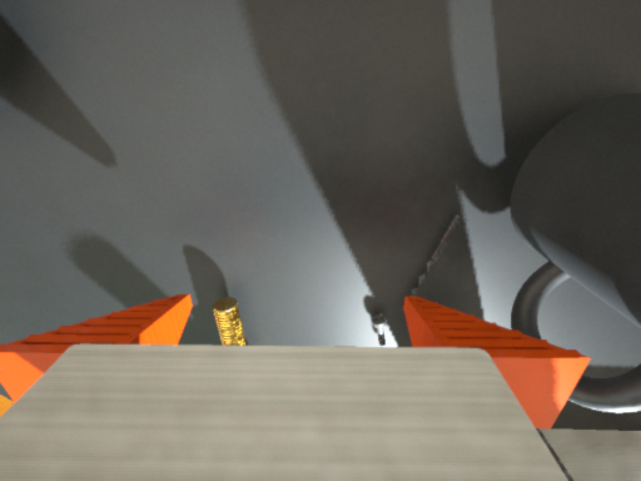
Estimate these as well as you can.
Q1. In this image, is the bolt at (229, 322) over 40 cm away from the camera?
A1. no

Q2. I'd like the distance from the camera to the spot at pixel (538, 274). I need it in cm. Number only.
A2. 13.1

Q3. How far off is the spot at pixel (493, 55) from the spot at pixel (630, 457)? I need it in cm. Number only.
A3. 28.3

